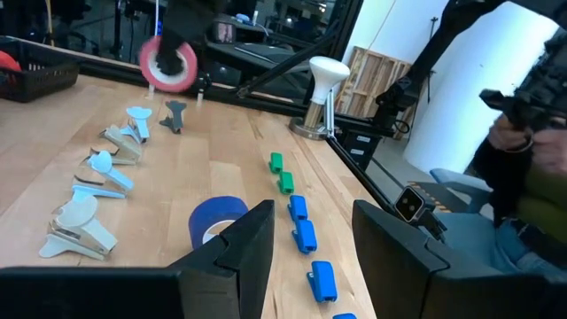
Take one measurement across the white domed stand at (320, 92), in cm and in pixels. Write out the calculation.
Physical size ≈ 18.7 cm
Edges: (306, 136), (332, 59)
Size in the image = sqrt((332 - 306)^2 + (136 - 59)^2) = 81 px
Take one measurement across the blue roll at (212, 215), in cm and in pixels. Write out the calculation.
Physical size ≈ 5.1 cm
Edges: (189, 232), (237, 198)
Size in the image = sqrt((237 - 189)^2 + (232 - 198)^2) = 59 px
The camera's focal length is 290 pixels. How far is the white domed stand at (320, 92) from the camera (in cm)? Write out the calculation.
Depth = focal length * physical size / size in the image = 290 * 18.7 / 81 = 67.0 cm
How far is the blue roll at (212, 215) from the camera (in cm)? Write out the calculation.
Depth = focal length * physical size / size in the image = 290 * 5.1 / 59 = 25.1 cm
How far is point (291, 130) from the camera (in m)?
0.71
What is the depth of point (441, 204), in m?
0.49
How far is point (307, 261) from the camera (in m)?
0.34
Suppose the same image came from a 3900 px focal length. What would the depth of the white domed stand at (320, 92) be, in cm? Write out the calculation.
Depth = focal length * physical size / size in the image = 3900 * 18.7 / 81 = 900.4 cm
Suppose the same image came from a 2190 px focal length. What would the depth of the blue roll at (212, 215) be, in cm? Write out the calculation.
Depth = focal length * physical size / size in the image = 2190 * 5.1 / 59 = 189.3 cm
